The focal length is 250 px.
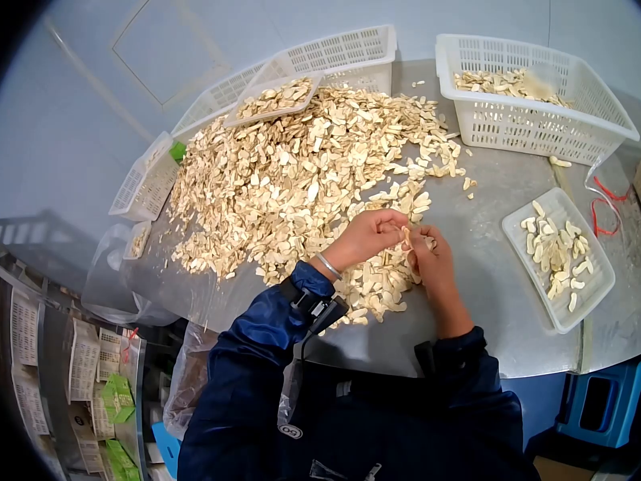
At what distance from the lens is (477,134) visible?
45.5 centimetres

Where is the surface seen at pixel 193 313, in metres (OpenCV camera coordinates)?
(-0.399, 0.224, 0.668)

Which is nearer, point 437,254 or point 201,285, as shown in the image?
point 437,254

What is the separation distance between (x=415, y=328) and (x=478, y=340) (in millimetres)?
132

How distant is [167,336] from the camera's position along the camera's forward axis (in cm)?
180.5

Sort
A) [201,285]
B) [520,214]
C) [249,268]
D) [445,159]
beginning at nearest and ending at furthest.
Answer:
[520,214], [445,159], [249,268], [201,285]

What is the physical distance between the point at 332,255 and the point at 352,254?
0.092 feet

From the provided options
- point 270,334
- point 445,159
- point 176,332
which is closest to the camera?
point 270,334

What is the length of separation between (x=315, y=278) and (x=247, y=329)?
130 mm

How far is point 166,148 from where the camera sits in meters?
0.936

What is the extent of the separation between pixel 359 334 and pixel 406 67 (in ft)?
3.342

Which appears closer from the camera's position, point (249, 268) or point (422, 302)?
point (422, 302)

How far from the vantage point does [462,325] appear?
0.996 ft

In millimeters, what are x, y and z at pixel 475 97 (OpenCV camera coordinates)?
(297, -283, 349)

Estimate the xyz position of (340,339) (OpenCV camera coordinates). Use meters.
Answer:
(0.037, 0.196, 0.458)

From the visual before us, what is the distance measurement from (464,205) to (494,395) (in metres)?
0.387

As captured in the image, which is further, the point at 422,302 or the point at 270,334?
the point at 422,302

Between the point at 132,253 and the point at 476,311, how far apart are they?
151.9 centimetres

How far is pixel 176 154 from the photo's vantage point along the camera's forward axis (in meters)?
1.233

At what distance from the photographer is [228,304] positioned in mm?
614

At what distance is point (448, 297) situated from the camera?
0.321m

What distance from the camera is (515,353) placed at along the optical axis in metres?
0.305

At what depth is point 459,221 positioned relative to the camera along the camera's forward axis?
452mm
